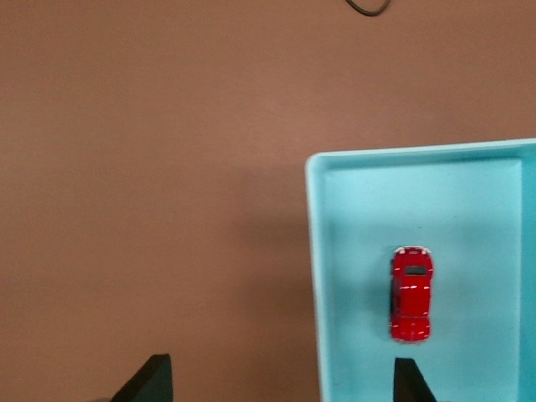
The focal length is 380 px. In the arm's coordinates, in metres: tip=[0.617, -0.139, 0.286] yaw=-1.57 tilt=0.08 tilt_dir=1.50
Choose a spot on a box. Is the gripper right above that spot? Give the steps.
Box: at (316, 287)
Going straight down, the gripper lands at: (314, 272)
Gap right in the picture: about 0.001 m
Gap up in the picture: about -0.014 m
Picture right, in the arm's axes = (cos(yaw), sin(yaw)) = (cos(-1.57), sin(-1.57)) = (0.001, -1.000)
Picture up, in the arm's axes = (-sin(yaw), cos(yaw)) = (1.000, 0.001)
Move = gap right * picture right + gap up * picture up = 0.001 * (0.001, -1.000) + (-0.014) * (1.000, 0.001) = (-0.014, -0.001) m
New position = tip + move = (0.617, -0.139) + (-0.014, -0.001) = (0.603, -0.140) m
Distance to move = sqrt((-0.014)^2 + (-0.001)^2) = 0.014 m
Lined up (within 0.02 m)? 0.014 < 0.02, so yes
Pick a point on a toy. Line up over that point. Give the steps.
Toy: at (411, 293)
Going straight down, the gripper lands at: (314, 272)
Gap right in the picture: about 0.099 m
Gap up in the picture: about -0.037 m
Picture right, in the arm's axes = (cos(yaw), sin(yaw)) = (cos(-1.57), sin(-1.57)) = (0.001, -1.000)
Picture up, in the arm's axes = (-sin(yaw), cos(yaw)) = (1.000, 0.001)
Move = gap right * picture right + gap up * picture up = 0.099 * (0.001, -1.000) + (-0.037) * (1.000, 0.001) = (-0.037, -0.099) m
New position = tip + move = (0.617, -0.139) + (-0.037, -0.099) = (0.580, -0.238) m
Distance to move = sqrt((-0.037)^2 + (-0.099)^2) = 0.106 m
Lined up to begin with (within 0.02 m)? 0.106 >= 0.02, so no
